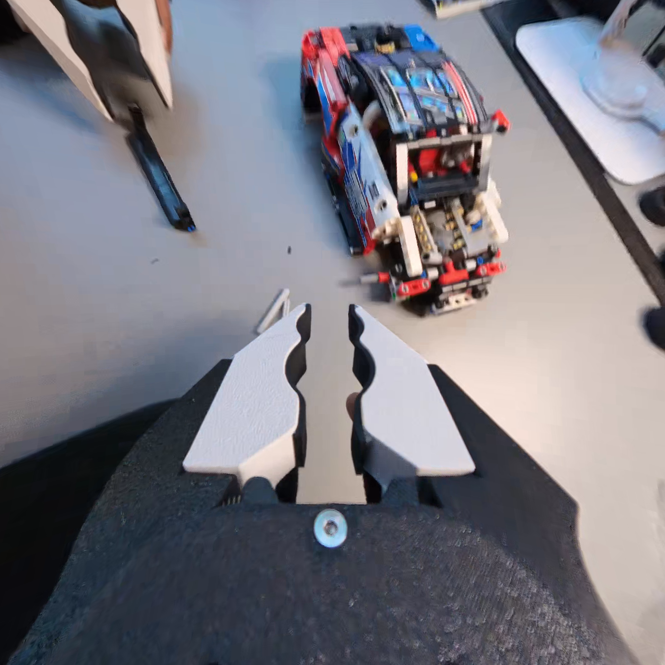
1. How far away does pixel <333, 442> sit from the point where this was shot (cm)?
18.8
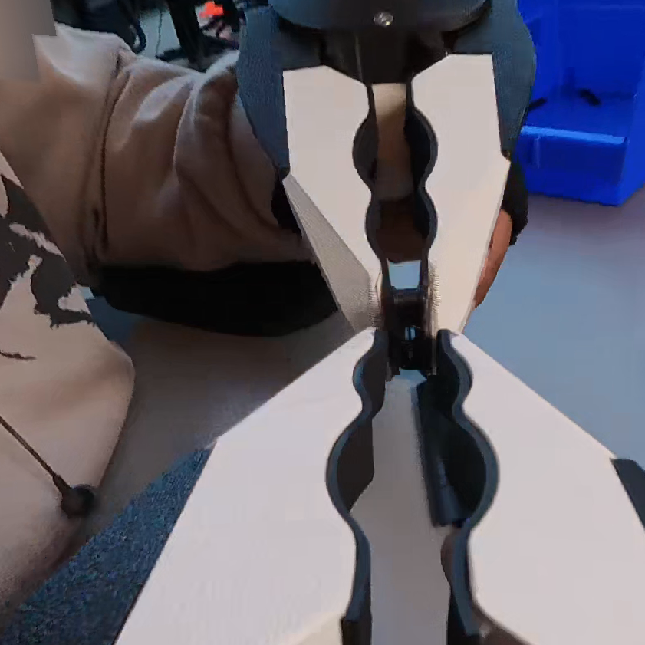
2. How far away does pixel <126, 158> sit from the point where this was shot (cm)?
36.9
